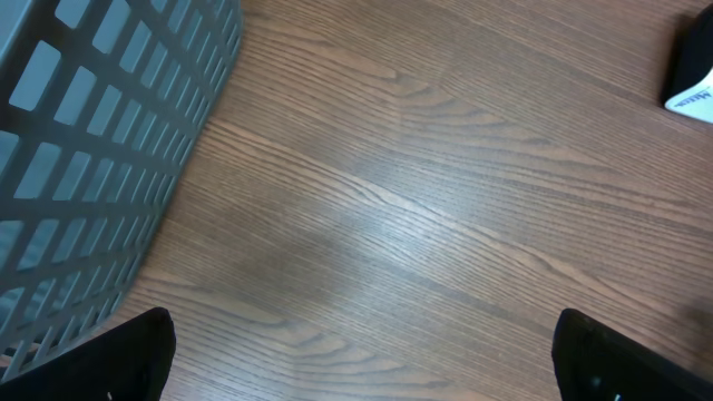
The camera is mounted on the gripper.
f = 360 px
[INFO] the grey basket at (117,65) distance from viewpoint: 17.7cm.
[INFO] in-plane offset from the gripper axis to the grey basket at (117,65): 11.9cm to the left, 5.5cm up.
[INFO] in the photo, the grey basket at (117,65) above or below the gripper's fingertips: Above.
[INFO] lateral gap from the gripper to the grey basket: 11.9cm to the left.
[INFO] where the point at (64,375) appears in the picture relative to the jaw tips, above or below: Below.
